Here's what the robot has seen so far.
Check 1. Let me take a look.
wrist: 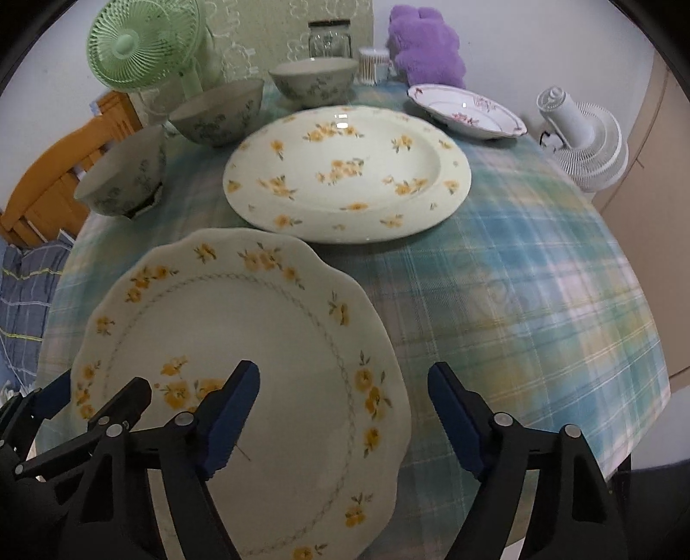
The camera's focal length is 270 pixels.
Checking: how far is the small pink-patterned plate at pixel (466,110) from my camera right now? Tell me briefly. 30.7 centimetres.
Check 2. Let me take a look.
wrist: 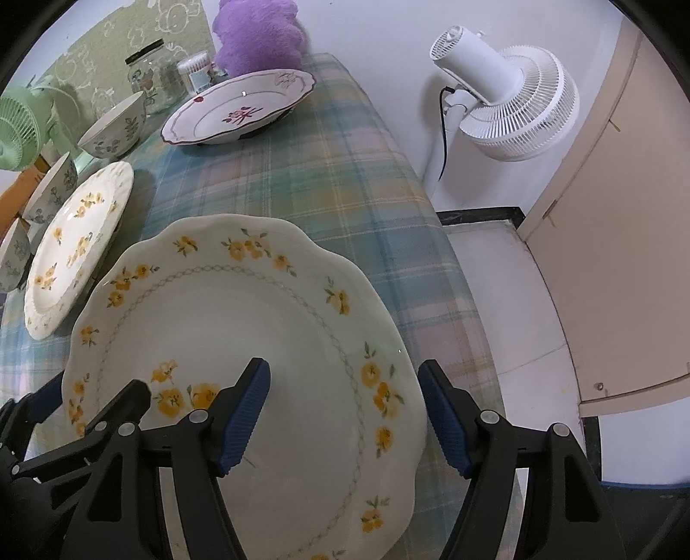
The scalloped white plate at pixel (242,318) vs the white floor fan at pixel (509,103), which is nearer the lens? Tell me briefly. Looks like the scalloped white plate.
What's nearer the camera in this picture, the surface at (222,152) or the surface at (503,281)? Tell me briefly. The surface at (222,152) is nearer.
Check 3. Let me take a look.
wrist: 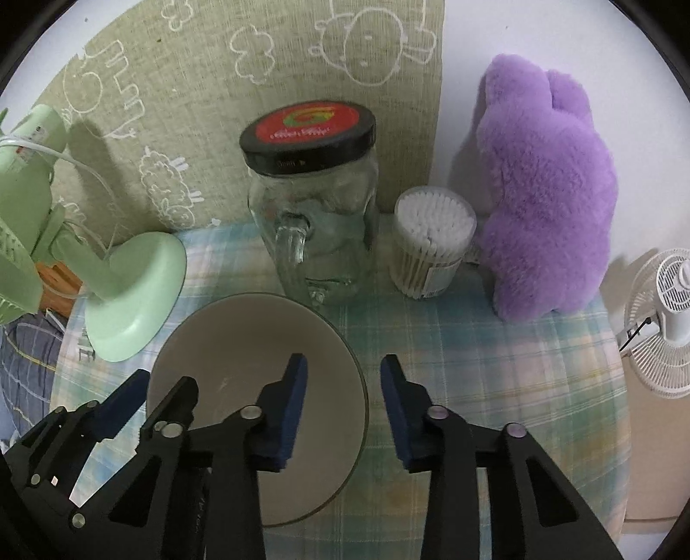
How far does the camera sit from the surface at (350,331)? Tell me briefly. I'd say 20.5 centimetres.
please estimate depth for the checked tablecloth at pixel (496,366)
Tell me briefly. It's roughly 17.8 centimetres from the lens.
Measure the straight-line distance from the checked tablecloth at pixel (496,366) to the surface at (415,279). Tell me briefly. My estimate is 9.6 centimetres.
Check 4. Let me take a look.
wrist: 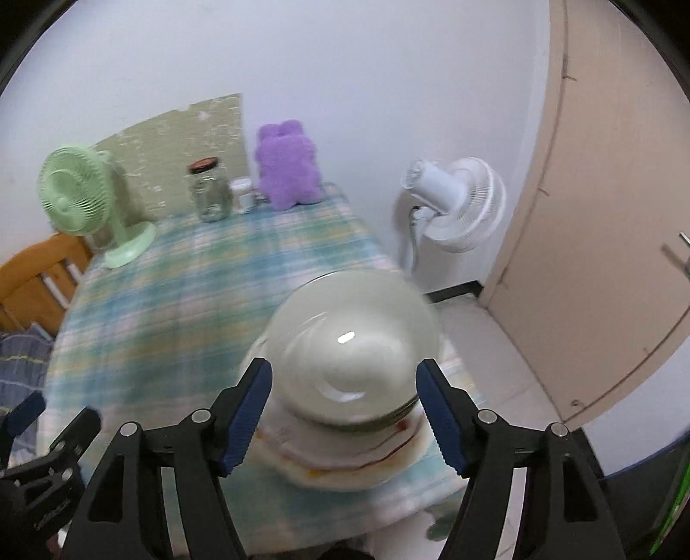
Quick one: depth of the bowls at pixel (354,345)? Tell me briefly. Depth: 21.0 centimetres.
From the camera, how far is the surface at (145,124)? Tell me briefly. It's roughly 39.9 centimetres from the lens.
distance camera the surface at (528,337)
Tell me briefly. Looks like 103.5 centimetres.
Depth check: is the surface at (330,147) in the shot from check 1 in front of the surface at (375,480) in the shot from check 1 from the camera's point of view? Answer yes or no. no
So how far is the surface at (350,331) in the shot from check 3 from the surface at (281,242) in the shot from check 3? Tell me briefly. 9.8 centimetres
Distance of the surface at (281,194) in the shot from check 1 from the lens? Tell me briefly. About 19.5 centimetres from the camera.
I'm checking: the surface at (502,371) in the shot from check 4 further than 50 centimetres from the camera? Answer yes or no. yes
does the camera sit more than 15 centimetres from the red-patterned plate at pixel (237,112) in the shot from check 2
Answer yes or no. yes
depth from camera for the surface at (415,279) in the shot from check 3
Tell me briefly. Close to 19.3 centimetres.
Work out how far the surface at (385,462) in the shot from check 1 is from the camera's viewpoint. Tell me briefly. Somewhere near 9.3 centimetres.
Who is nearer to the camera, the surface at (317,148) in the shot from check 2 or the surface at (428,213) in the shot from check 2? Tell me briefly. The surface at (428,213) in the shot from check 2 is nearer the lens.
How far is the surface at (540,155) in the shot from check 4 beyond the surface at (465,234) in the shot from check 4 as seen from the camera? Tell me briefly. Approximately 11.7 centimetres.
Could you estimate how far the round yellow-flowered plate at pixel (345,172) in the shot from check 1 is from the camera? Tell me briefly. Roughly 22.0 centimetres from the viewpoint.
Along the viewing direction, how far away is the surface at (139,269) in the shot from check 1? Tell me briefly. It's roughly 14.3 centimetres from the lens.
